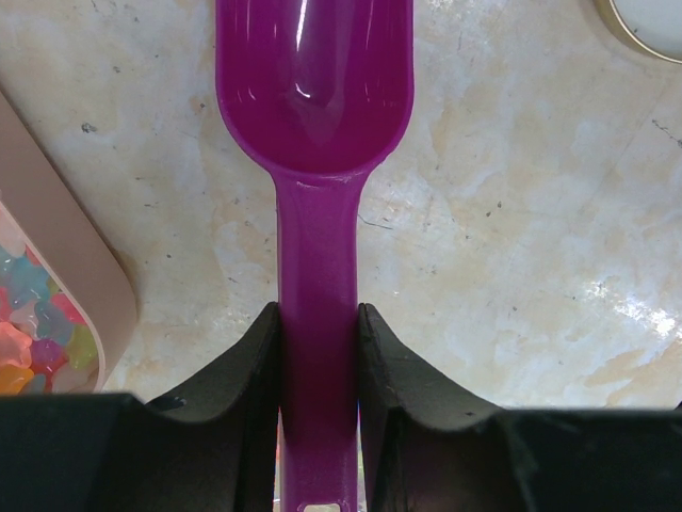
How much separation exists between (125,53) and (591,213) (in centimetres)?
19.6

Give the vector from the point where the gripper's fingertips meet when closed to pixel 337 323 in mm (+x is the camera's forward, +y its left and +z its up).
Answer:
(-27, -5, 1)

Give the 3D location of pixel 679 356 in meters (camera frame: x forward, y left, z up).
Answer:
(0.226, -0.162, -0.048)

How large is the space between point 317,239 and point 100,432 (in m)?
0.090

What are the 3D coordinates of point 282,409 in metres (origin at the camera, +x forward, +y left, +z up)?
(0.123, 0.016, -0.041)

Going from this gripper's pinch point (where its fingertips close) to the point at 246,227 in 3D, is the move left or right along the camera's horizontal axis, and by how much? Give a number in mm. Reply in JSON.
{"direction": "left", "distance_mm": 33}

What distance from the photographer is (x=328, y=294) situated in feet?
0.399

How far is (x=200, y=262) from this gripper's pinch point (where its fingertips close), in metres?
0.075

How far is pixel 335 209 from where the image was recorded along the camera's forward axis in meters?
0.120

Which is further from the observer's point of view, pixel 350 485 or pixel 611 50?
pixel 611 50

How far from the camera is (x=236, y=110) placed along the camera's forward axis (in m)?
0.116

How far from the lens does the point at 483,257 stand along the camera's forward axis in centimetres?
20.2

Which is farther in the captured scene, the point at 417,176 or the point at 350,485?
the point at 417,176

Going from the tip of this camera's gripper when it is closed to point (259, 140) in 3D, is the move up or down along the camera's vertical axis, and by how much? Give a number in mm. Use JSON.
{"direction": "up", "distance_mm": 49}

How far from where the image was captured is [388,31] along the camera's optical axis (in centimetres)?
12.3

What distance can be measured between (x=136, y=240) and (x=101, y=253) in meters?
0.017

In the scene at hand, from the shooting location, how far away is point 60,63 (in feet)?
0.544

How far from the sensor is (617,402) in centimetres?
23.5

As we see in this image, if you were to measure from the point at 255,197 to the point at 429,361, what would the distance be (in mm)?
112

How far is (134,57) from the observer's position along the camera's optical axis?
0.546 ft

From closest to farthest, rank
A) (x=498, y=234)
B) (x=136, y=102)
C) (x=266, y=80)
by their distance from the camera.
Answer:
(x=266, y=80) < (x=136, y=102) < (x=498, y=234)

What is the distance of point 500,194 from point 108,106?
15.9 centimetres

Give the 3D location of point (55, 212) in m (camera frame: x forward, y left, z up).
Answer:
(0.163, 0.105, 0.016)

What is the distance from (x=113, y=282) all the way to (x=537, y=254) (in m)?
0.178

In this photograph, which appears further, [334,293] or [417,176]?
[417,176]

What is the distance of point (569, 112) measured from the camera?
181 mm

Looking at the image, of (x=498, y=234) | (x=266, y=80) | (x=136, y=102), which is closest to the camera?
(x=266, y=80)
